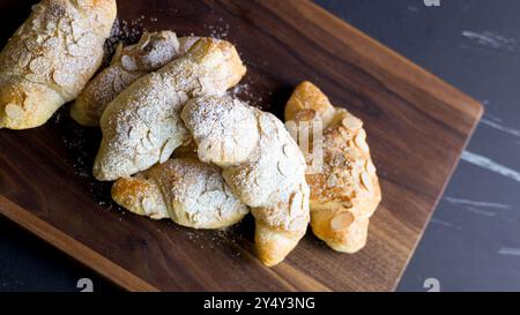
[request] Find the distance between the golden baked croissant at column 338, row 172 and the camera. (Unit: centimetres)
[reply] 75.2 cm
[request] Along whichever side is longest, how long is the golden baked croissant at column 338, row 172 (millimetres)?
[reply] 125 mm
